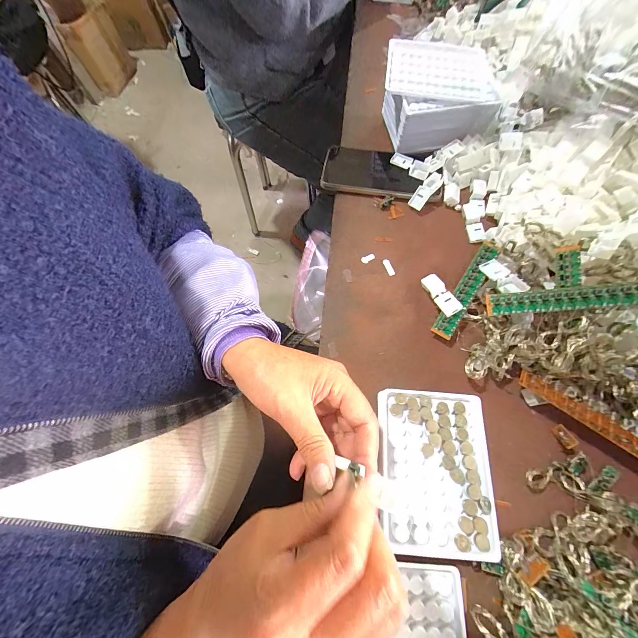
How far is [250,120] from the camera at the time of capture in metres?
0.719

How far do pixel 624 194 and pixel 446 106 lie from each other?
0.767 ft

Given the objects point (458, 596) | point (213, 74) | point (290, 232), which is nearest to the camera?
point (458, 596)

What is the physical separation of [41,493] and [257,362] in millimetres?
145

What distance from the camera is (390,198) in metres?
0.388

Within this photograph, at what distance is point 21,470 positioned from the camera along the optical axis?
0.152 m

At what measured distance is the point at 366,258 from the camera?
356 millimetres

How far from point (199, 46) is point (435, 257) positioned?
2.365ft

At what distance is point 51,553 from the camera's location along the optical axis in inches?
6.31

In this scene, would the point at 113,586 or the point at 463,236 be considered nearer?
the point at 113,586

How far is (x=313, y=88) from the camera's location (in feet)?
2.318

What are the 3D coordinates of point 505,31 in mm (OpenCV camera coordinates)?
(334, -515, 500)

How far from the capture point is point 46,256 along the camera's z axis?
0.154 meters

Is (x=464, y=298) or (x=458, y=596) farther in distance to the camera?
(x=464, y=298)

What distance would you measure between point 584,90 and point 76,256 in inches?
20.35

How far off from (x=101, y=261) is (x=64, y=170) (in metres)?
0.053

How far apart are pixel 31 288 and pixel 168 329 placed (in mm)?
78

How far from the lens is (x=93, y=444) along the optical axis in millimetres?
186

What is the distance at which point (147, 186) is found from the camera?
27.4cm

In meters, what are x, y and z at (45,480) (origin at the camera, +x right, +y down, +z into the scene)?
(-0.164, 0.097, 0.167)

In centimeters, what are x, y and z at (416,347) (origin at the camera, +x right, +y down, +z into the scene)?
(11.1, 3.2, 31.8)

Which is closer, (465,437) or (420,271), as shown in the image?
(465,437)

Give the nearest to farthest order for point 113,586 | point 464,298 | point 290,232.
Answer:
point 113,586 < point 464,298 < point 290,232
